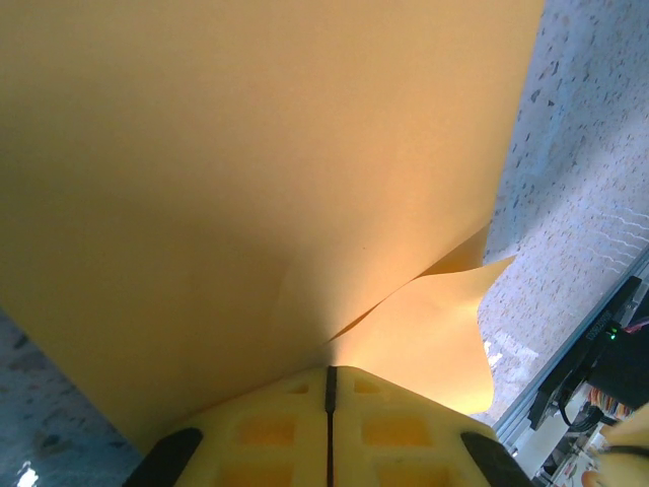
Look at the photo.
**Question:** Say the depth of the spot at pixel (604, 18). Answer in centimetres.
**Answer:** about 11.0 centimetres

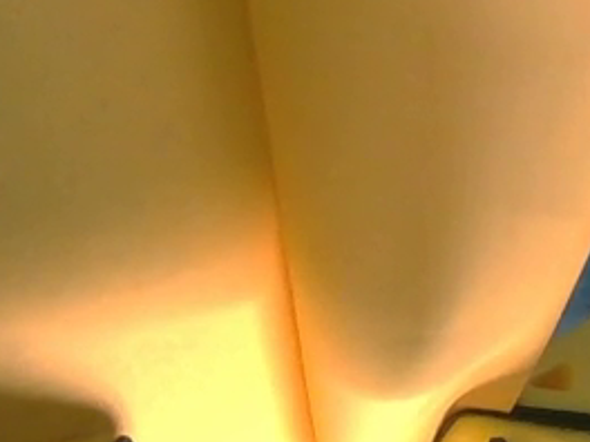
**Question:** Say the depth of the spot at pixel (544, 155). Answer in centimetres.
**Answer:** about 10.3 centimetres

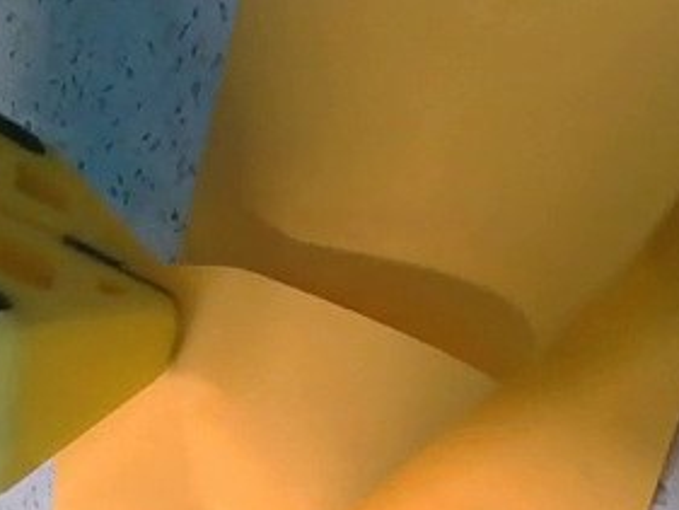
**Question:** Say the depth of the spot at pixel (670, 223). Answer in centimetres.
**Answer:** about 12.5 centimetres

